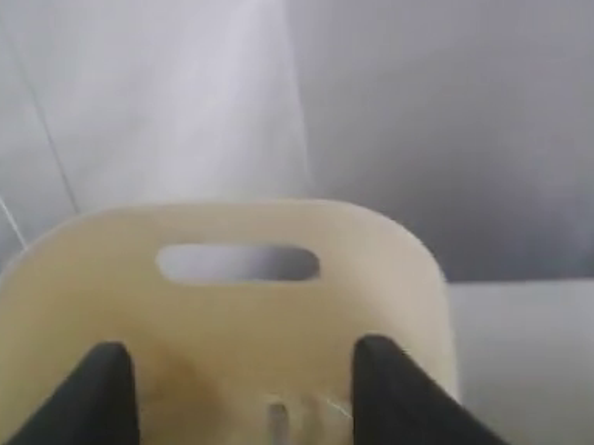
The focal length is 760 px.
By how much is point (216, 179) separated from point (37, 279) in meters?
0.180

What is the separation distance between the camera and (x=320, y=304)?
13.81 inches

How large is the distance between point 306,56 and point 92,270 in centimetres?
16.3

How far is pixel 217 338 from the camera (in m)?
0.385

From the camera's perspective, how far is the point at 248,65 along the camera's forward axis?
41.3 cm

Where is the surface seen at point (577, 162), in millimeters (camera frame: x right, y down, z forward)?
(157, -34, 449)

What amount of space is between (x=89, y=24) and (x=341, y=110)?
0.147 metres

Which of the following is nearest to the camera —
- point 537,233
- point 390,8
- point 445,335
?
point 445,335

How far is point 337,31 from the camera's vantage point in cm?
39.3

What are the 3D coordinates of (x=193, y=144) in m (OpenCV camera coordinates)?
(-0.063, -0.047, 0.456)

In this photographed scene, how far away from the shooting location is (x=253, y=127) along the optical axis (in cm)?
44.2

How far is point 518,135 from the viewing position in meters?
0.437

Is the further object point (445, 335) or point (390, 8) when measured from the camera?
point (390, 8)

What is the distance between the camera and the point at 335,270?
1.070ft

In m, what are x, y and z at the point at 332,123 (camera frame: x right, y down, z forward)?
(0.020, -0.056, 0.435)

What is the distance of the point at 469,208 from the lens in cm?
47.8

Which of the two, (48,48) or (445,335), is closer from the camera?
(445,335)

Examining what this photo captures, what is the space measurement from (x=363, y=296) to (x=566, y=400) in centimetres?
16.4

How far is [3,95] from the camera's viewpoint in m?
0.441

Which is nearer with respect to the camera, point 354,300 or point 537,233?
point 354,300

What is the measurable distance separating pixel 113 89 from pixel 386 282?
0.692 feet

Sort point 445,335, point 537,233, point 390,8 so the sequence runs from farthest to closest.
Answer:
point 537,233 → point 390,8 → point 445,335

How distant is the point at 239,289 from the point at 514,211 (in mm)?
203
